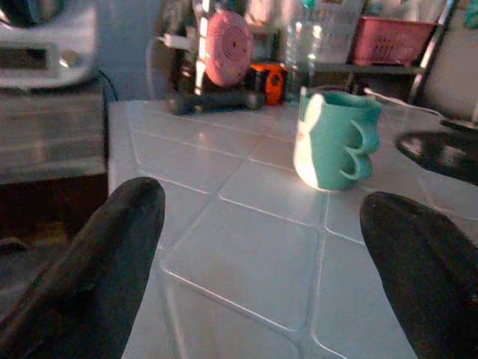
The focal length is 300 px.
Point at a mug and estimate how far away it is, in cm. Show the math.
Location: (332, 138)
Edge pixels: (296, 136), (377, 146)
Size in pixels = √((377 - 296)² + (146 - 136)²) = 82 px
Physical size ≈ 8.4 cm
Depth = focal length · physical size / size in pixels = 300 · 8.4 / 82 = 30.7 cm
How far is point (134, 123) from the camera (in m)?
0.526
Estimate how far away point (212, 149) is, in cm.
42.8
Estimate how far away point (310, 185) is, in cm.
33.3
